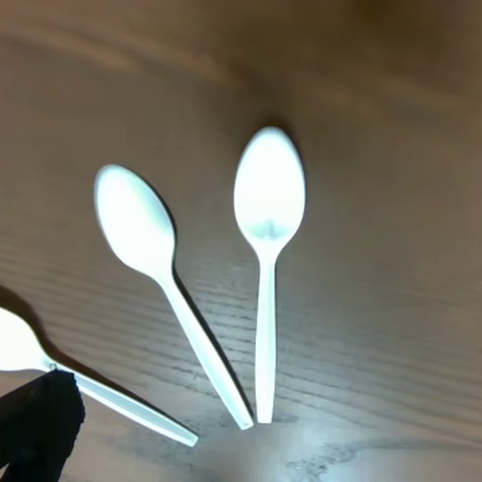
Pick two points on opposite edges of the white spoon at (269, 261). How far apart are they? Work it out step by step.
Physical size ≈ 17.1 cm
Edges: (269, 127), (269, 422)
Size in pixels = 422 − 127 = 295 px
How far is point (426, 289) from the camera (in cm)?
24.8
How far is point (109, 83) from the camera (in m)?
0.234
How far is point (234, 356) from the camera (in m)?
0.255
